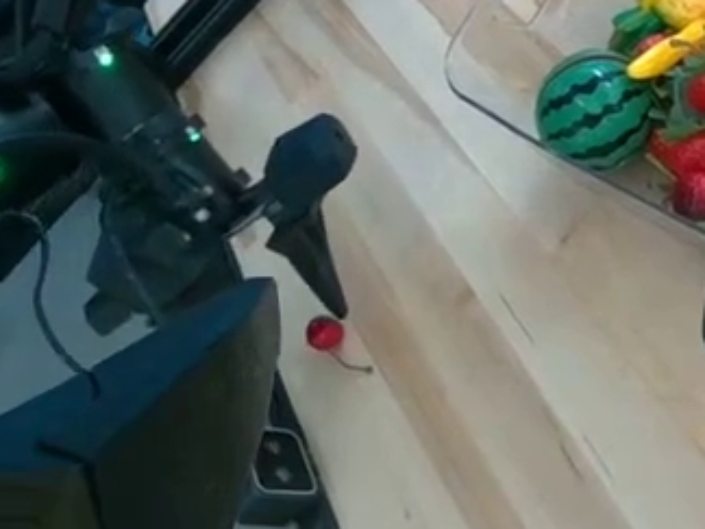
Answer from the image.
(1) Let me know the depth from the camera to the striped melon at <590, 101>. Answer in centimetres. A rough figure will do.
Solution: The depth is 35cm.
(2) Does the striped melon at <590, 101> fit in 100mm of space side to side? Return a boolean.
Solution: true
